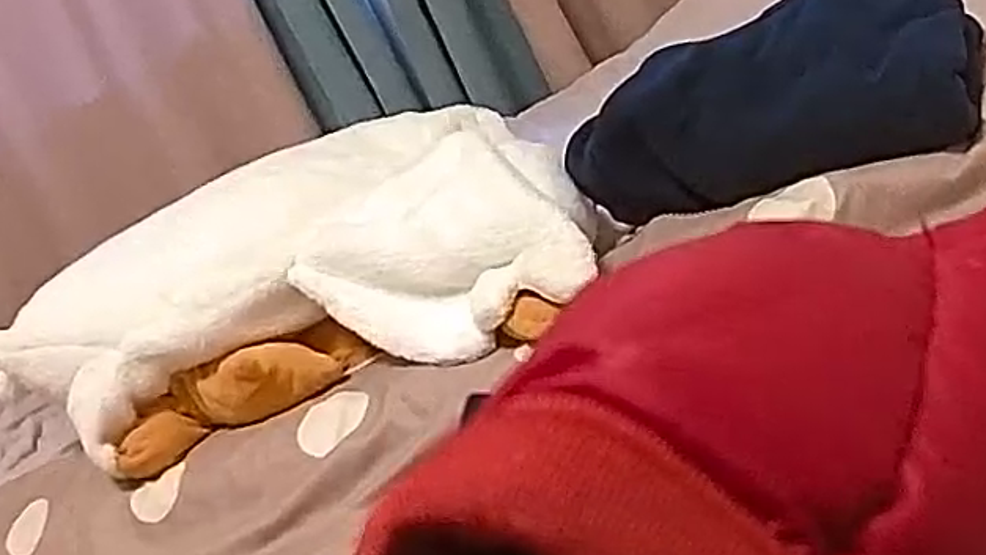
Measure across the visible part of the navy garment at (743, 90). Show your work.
Actual span ≈ 32.9 cm
Edges: (575, 132), (983, 32)
Apparent span = √((983 − 575)² + (132 − 32)²) = 420 px
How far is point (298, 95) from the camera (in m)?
1.45
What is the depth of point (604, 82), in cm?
120.2
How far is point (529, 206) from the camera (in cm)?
72.1
